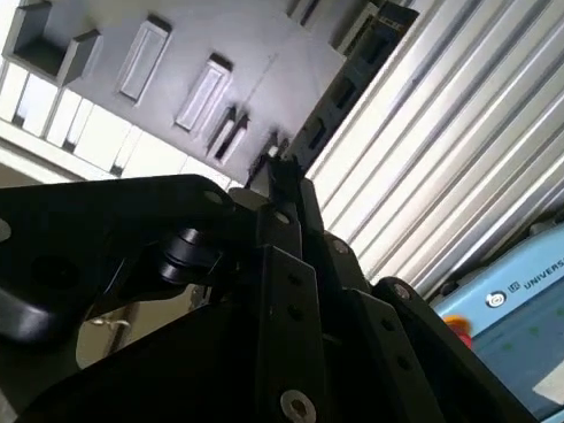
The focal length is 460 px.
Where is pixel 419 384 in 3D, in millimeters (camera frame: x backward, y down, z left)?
(-77, 29, -23)

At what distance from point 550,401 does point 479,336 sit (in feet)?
0.445

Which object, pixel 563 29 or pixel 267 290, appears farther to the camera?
pixel 563 29

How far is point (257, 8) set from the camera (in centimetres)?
29.5

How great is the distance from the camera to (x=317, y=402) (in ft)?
0.216

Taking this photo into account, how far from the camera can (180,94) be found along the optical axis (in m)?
0.320

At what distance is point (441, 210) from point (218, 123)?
0.651 feet

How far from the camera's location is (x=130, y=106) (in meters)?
0.321

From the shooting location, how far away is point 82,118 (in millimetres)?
334

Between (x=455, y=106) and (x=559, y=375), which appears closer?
(x=455, y=106)

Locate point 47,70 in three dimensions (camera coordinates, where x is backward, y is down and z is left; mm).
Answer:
(-277, -88, 146)

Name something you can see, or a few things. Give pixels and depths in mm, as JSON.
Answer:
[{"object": "grey tray", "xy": [187, 5], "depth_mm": 292}]

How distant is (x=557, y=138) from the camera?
0.356 m

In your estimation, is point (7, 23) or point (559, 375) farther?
point (559, 375)

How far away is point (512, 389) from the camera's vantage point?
0.449 metres

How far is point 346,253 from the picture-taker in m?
0.123

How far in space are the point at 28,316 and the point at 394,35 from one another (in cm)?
13.0

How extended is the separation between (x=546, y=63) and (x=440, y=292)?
0.206m
